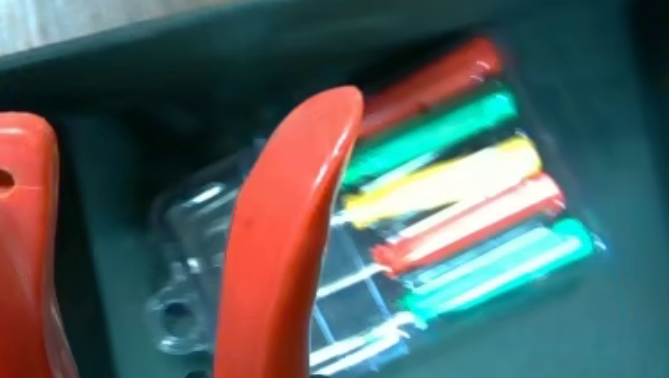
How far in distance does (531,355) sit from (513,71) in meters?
0.086

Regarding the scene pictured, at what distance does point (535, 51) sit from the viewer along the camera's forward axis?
182mm

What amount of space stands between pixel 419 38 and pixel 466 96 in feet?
0.071

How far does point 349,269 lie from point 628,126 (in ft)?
0.304

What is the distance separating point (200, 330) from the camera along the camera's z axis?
17.6cm

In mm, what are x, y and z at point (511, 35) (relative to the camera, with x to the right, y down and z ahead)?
(52, -46, 181)

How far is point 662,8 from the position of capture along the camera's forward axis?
0.166 m

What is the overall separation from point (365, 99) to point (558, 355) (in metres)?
0.097

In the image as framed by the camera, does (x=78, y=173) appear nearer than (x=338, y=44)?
No

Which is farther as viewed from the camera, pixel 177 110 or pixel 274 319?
pixel 177 110

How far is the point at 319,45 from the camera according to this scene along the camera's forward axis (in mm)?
142

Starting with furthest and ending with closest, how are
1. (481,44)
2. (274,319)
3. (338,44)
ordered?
(481,44) > (338,44) > (274,319)

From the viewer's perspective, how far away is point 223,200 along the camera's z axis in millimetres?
173

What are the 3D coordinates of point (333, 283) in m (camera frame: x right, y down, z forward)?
(-0.001, 0.028, 0.172)

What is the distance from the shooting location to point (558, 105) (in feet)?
0.599

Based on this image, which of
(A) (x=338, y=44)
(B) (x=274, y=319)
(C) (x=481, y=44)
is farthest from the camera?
(C) (x=481, y=44)

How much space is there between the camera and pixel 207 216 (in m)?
0.174

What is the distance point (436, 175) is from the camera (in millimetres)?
172

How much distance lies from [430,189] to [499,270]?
30mm

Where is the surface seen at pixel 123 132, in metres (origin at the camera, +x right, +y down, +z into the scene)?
(-0.066, -0.018, 0.174)

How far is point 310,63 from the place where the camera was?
15.6cm

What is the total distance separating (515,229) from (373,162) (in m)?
0.045

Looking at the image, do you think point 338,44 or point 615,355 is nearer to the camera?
point 338,44
